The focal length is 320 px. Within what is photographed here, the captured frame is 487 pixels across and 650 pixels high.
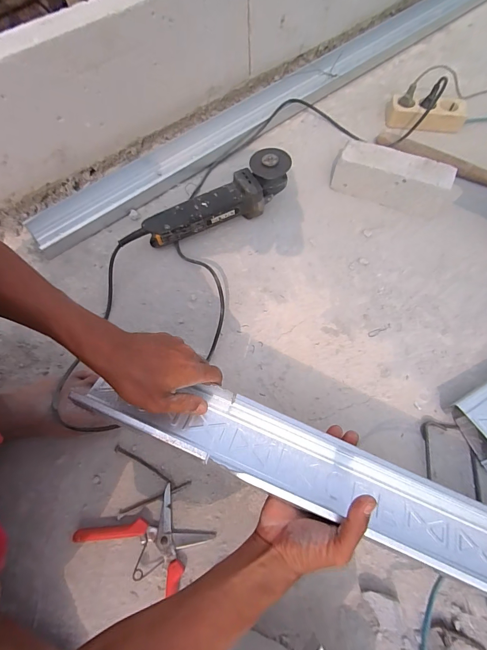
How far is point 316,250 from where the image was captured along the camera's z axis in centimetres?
59.9

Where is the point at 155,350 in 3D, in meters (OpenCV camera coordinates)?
(-0.086, 0.025, 0.317)

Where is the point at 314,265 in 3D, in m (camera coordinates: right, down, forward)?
(0.129, -0.108, 0.587)

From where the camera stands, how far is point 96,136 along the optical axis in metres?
0.623

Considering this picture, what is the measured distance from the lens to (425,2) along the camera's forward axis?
859 mm

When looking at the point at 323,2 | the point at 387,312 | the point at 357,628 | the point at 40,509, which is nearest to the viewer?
the point at 357,628

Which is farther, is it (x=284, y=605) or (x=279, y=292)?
(x=279, y=292)

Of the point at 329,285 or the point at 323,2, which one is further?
the point at 323,2

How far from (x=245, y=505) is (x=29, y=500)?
0.957ft

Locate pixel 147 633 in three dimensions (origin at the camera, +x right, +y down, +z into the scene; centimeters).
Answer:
(-7.1, 22.7, 23.8)

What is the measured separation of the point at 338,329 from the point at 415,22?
89.8cm

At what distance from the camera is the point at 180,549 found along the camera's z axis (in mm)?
404

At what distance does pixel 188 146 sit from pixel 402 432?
26.80 inches

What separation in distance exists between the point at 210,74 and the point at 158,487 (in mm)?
794

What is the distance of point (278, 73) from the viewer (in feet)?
2.559

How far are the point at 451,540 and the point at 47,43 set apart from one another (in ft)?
2.762

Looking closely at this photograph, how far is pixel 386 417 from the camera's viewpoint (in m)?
0.471

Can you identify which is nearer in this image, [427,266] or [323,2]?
[427,266]

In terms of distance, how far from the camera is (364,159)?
22.79 inches

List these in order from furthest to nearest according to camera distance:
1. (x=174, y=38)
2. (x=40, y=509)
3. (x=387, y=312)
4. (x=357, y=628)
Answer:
(x=174, y=38), (x=387, y=312), (x=40, y=509), (x=357, y=628)

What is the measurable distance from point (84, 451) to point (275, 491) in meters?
0.294

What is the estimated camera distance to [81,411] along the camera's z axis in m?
0.451

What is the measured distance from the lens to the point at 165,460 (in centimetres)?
45.1
